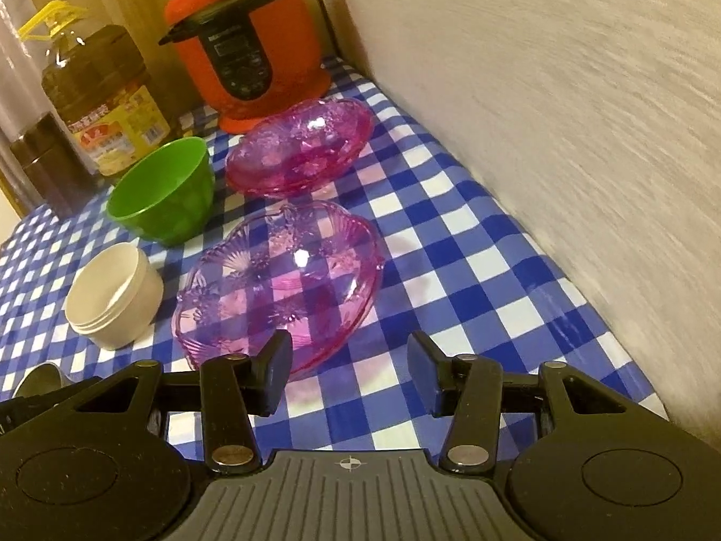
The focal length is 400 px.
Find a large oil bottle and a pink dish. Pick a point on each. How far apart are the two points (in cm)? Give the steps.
Large oil bottle: at (95, 81), depth ≈ 49.4 cm
Pink dish: at (304, 146), depth ≈ 51.4 cm
Offset in the image plane ≈ 35.5 cm
Depth offset = 51.4 - 49.4 = 2.0 cm
Distance = √(offset in the image plane² + depth offset²) = √(35.5² + 2.0²) = 35.6 cm
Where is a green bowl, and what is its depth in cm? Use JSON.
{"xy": [182, 193], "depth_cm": 40.8}
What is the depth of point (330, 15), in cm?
68.9
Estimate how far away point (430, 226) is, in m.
0.362
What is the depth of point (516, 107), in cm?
26.4
